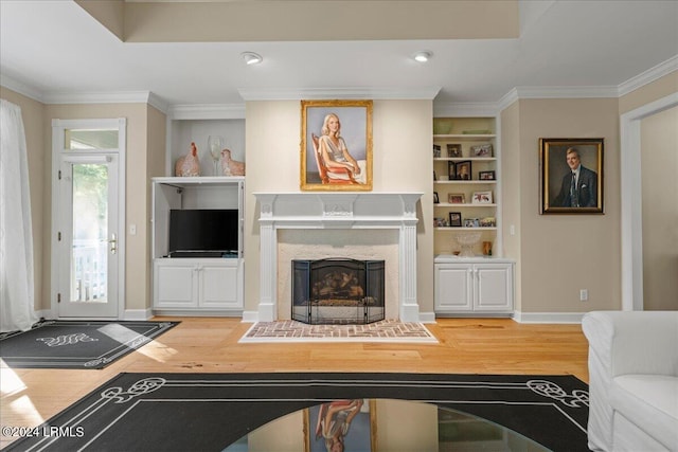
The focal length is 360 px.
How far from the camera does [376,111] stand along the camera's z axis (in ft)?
14.1

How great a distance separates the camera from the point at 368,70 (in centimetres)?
375

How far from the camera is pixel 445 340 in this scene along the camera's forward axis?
3623 millimetres

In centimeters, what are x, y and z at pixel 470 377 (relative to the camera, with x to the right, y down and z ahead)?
(100, 115, 273)

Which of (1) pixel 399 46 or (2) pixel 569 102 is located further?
(2) pixel 569 102

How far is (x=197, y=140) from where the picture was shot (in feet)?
16.5

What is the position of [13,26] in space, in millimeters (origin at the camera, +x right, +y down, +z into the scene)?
(-2668, -1631, 2943)

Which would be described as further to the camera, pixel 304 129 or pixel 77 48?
pixel 304 129

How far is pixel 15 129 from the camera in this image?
12.9 ft

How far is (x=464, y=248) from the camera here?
4793 millimetres

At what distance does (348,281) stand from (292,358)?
1322 mm

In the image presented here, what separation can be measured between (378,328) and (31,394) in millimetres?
2942

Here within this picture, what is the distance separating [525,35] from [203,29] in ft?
9.18

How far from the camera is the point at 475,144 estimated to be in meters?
4.96

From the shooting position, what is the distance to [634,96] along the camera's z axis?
401 centimetres

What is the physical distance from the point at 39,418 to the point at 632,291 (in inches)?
214

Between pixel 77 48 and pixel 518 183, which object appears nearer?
pixel 77 48

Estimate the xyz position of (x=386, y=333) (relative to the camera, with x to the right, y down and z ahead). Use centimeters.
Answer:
(49, 113, 375)

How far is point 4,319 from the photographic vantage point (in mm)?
3842

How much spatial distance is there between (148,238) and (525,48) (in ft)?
15.0

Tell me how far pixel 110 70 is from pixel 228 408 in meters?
3.59
